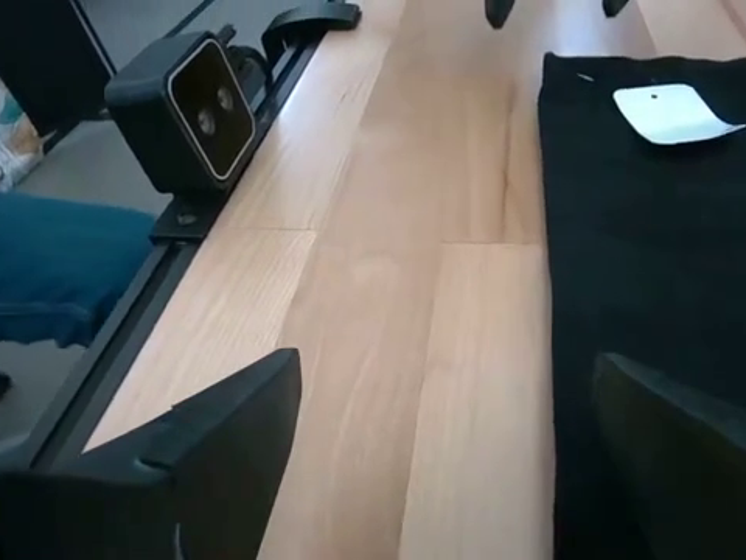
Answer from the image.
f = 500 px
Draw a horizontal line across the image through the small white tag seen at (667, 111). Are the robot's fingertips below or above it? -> Below
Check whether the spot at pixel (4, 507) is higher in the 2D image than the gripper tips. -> No
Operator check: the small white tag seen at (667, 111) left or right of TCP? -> Right
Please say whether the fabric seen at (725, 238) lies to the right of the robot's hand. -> Yes
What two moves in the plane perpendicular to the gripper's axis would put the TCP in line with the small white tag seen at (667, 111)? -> Right: 3.8 inches, up: 2.0 inches
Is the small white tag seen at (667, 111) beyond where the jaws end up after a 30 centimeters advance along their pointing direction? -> No
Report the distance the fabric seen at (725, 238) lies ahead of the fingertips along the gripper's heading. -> About 2.3 inches
